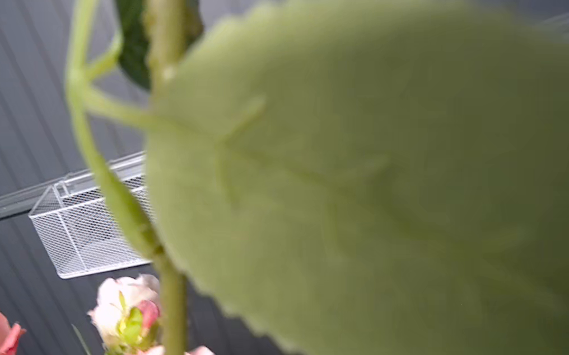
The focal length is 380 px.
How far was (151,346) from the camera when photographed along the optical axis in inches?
9.14

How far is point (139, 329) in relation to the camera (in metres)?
0.23

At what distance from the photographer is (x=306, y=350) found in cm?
7.1

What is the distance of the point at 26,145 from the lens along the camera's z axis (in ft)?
1.84

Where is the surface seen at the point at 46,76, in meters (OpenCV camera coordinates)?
(-0.364, -0.151, 0.525)

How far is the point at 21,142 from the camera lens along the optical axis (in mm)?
561

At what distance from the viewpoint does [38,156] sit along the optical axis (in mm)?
569

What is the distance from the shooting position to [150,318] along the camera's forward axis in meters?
0.23

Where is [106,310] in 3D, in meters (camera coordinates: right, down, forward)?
(-0.136, 0.096, 0.260)

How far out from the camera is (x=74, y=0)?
491mm

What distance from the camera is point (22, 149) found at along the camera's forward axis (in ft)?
1.85
